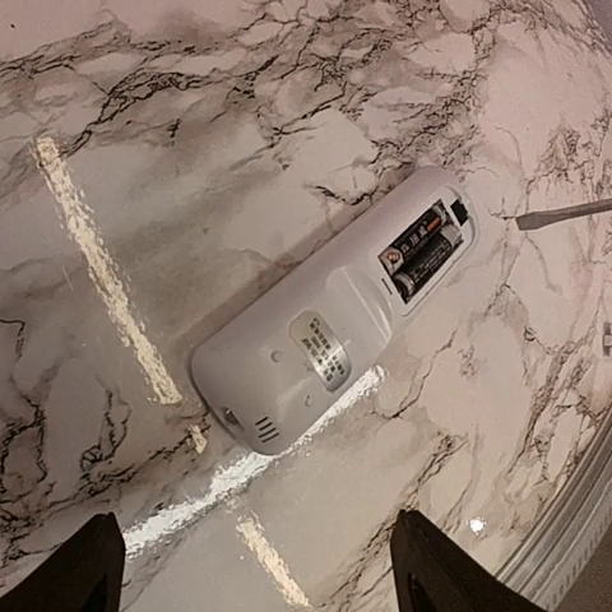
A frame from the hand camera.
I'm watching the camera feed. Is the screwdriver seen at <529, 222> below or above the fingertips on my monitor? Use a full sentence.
The screwdriver seen at <529, 222> appears above the fingertips in the photo.
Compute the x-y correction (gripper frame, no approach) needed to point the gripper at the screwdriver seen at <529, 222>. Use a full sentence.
The sideways and vertical offset from the gripper's axis to the screwdriver seen at <529, 222> is 16.5 cm to the right and 4.8 cm up.
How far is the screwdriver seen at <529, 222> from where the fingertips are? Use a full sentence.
The gap between the jaw tips and the screwdriver seen at <529, 222> is about 23.5 cm.
